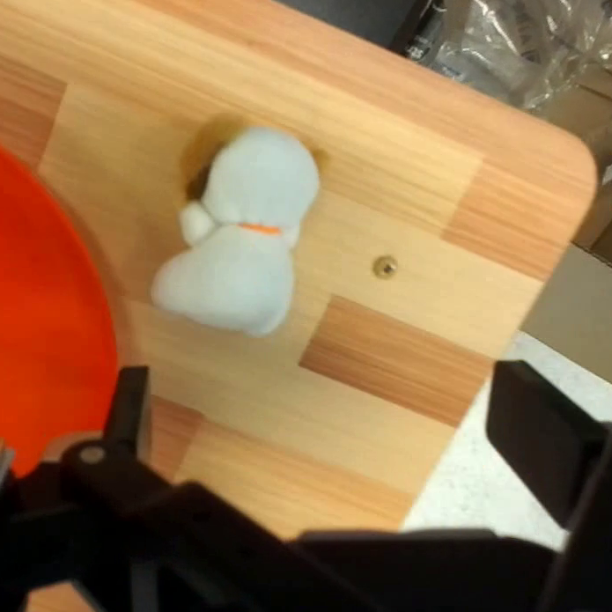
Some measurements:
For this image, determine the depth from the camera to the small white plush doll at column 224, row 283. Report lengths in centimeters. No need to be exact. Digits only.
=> 20
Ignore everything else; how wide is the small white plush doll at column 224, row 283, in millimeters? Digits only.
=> 37
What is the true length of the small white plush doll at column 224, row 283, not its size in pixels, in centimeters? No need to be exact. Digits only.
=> 6
